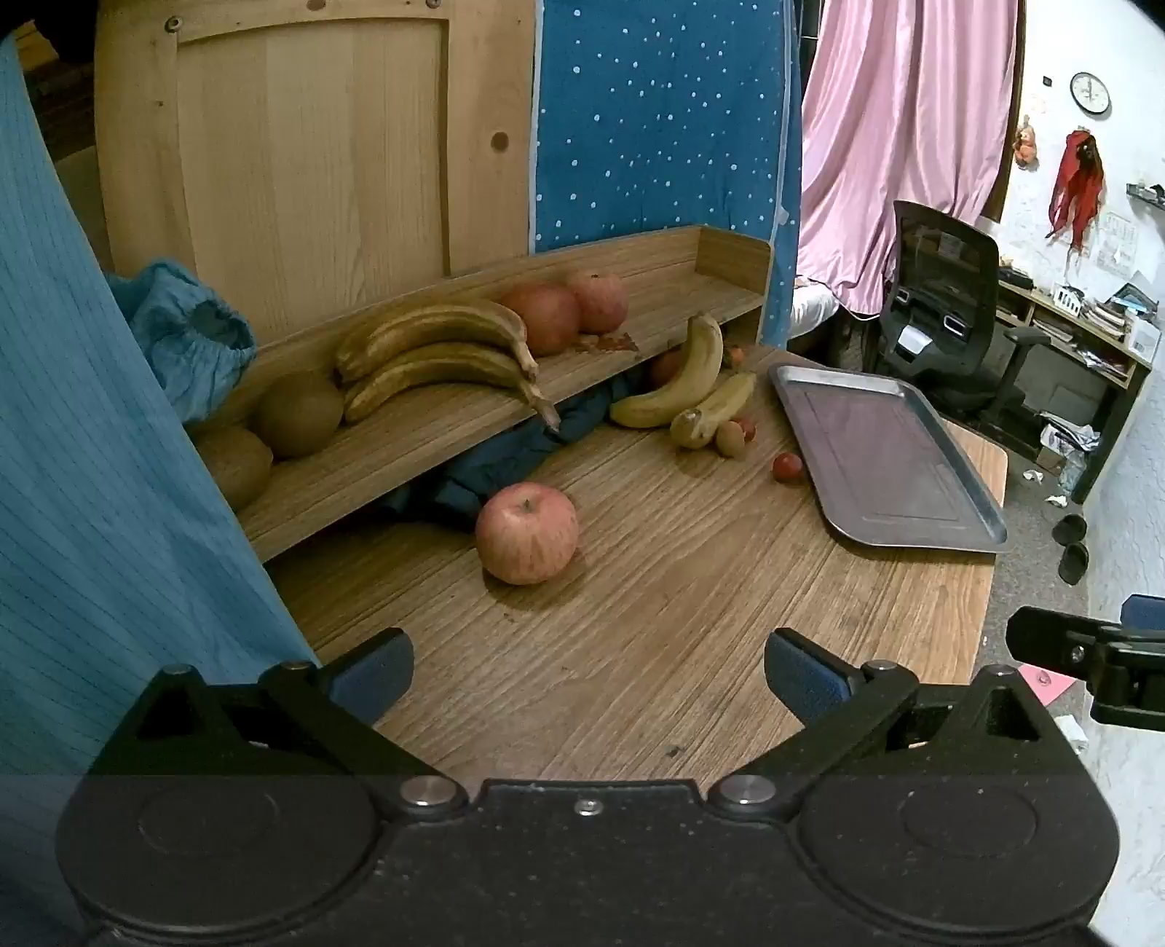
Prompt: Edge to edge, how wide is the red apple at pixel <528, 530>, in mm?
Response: 63 mm

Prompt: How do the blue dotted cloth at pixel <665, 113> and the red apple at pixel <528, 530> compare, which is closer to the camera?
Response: the red apple

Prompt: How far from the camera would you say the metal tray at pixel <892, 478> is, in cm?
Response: 46 cm

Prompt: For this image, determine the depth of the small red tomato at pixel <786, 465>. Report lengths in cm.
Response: 44 cm

